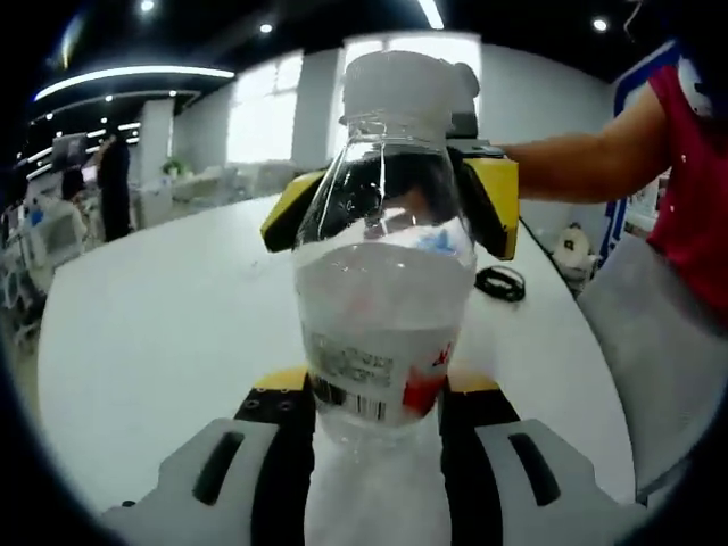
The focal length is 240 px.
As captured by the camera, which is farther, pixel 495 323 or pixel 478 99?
pixel 478 99

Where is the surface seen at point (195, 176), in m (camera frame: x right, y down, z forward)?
(-2.338, -1.164, 2.360)

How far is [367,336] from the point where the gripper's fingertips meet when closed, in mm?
65

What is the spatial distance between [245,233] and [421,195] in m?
0.582

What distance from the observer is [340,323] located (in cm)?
6.9

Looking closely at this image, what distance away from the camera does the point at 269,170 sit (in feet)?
7.968

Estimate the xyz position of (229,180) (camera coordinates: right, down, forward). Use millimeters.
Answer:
(-1669, -987, 2301)

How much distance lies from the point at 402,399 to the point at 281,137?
3744 millimetres

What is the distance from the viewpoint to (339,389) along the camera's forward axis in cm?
7.8

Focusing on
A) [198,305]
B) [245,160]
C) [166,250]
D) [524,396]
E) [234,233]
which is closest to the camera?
[524,396]

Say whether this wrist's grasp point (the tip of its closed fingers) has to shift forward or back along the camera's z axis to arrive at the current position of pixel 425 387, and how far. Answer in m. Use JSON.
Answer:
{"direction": "back", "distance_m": 0.048}

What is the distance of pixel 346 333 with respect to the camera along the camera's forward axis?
69 millimetres

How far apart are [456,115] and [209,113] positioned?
549.6 centimetres

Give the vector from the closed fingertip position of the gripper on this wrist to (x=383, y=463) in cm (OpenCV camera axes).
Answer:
(1.0, 9.0, 0.5)

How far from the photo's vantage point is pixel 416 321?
0.065 metres

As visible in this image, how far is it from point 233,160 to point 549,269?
4570 millimetres

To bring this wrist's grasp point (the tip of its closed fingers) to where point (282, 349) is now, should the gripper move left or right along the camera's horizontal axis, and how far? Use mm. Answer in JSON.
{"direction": "left", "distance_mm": 92}

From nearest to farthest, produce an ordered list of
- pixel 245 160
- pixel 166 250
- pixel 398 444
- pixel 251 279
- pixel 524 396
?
1. pixel 398 444
2. pixel 524 396
3. pixel 251 279
4. pixel 166 250
5. pixel 245 160

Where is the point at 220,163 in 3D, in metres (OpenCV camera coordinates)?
(-2.906, -1.940, 3.588)

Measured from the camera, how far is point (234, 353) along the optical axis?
8.18 inches

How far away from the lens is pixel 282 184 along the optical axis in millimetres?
2499

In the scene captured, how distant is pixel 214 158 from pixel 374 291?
514.5cm

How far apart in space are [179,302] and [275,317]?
161 mm

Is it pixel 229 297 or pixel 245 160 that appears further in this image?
pixel 245 160

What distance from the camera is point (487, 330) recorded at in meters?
0.287

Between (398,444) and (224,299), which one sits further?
(224,299)

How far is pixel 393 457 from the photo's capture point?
0.440ft
